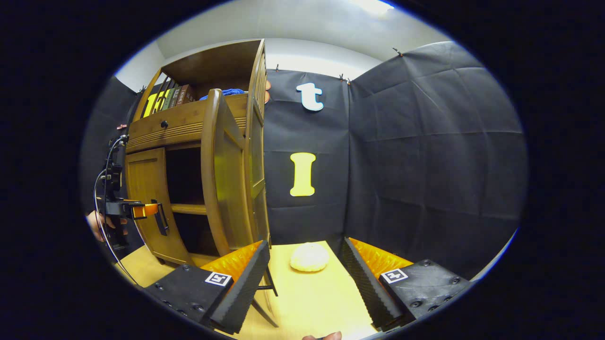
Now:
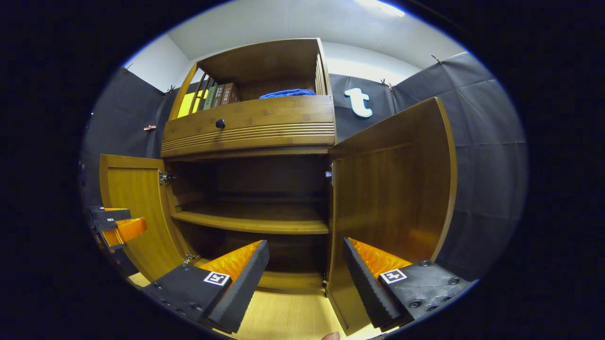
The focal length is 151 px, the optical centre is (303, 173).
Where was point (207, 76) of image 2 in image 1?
[169, 78]
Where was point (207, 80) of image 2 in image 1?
[169, 81]
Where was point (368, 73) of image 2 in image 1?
[328, 68]
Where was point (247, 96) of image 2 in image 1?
[202, 95]
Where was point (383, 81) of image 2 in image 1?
[341, 76]
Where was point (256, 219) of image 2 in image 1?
[194, 204]
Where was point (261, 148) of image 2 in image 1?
[191, 142]
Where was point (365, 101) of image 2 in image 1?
[317, 95]
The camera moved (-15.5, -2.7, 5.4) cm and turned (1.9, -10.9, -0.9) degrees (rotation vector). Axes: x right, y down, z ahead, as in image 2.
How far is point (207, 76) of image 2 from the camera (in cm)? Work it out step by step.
In image 1: (169, 78)
Lens distortion: too large to triangulate
Estimated depth ≈ 52.7 cm
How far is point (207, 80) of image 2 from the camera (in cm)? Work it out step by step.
In image 1: (169, 81)
Lens distortion: too large to triangulate
Estimated depth ≈ 52.5 cm
